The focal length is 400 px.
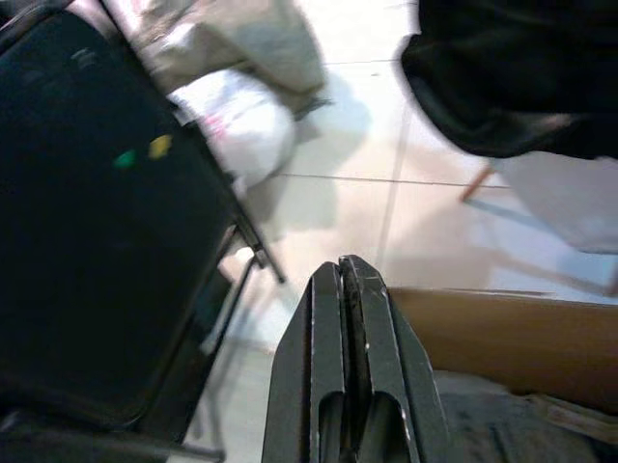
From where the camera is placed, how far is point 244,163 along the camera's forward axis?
99.3cm

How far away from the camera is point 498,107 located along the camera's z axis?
21.31 inches

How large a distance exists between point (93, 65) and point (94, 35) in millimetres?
32

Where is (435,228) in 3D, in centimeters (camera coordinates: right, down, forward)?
(29.4, 0.1, 95.0)

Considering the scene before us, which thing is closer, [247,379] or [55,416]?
[55,416]

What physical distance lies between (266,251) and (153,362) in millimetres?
363

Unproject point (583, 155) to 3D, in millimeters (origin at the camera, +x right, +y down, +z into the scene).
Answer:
(337, -89, 491)

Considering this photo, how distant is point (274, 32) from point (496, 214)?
2.400 feet

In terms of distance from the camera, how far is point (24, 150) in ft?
1.18

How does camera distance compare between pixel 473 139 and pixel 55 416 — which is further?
pixel 473 139

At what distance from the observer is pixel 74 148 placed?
403 millimetres

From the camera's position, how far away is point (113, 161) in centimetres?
44.4

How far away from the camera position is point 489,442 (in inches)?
22.75

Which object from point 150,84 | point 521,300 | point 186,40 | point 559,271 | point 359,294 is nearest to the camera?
point 359,294

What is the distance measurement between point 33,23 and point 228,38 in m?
0.69

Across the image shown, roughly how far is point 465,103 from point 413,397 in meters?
0.56

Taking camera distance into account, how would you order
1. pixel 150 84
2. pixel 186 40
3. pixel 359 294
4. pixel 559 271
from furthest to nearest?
pixel 186 40
pixel 559 271
pixel 150 84
pixel 359 294

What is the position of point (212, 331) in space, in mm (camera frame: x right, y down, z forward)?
(-221, 232, 883)

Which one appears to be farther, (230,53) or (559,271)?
(230,53)

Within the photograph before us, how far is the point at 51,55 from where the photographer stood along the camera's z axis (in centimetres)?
37.8

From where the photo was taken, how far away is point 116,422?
464 mm

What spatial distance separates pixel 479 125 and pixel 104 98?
47.3 cm

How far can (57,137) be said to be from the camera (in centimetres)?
38.5
